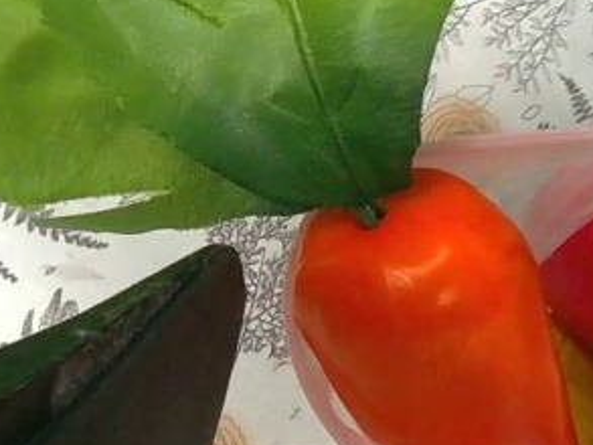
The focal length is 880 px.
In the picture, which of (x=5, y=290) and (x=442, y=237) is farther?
(x=5, y=290)

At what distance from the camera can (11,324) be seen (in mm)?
299

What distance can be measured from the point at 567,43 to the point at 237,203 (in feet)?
0.786

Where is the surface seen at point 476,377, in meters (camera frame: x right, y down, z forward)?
(0.031, 0.026, 0.149)

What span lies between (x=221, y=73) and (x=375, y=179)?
0.029 metres

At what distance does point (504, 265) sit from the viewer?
146 mm

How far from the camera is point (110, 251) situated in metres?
0.303

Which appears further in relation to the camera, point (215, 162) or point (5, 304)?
point (5, 304)

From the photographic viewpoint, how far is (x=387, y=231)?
0.142 m

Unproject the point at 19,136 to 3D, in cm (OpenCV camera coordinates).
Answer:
(-3.9, -1.3, 13.7)

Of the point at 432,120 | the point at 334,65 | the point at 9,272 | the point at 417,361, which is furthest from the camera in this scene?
the point at 432,120

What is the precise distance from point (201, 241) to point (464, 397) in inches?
6.81

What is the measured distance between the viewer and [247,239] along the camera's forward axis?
0.314 m

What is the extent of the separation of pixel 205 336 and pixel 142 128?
33 mm

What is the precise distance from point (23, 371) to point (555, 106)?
0.282 m

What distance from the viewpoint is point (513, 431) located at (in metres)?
0.158

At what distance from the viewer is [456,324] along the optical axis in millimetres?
143

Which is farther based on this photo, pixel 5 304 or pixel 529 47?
pixel 529 47

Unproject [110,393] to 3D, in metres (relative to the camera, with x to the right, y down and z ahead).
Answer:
(-0.020, 0.019, 0.106)

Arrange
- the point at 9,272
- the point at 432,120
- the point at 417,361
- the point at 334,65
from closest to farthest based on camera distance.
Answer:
1. the point at 334,65
2. the point at 417,361
3. the point at 9,272
4. the point at 432,120

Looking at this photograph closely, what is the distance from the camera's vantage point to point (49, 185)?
0.140 metres

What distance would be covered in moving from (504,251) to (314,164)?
39 millimetres

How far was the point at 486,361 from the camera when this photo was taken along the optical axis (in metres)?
0.147
